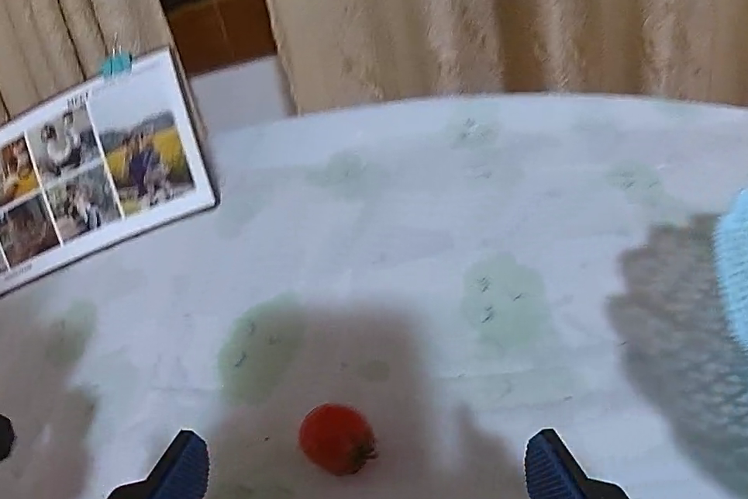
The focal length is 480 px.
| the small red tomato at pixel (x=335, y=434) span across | 28mm |
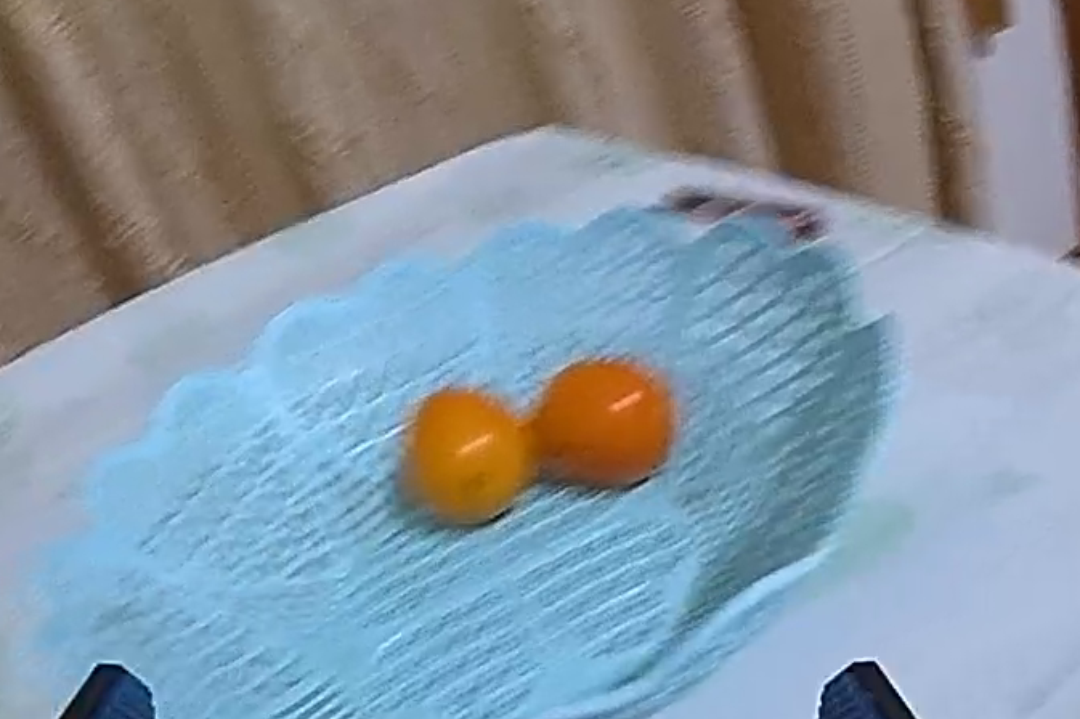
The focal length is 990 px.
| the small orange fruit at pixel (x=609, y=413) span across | 38mm |
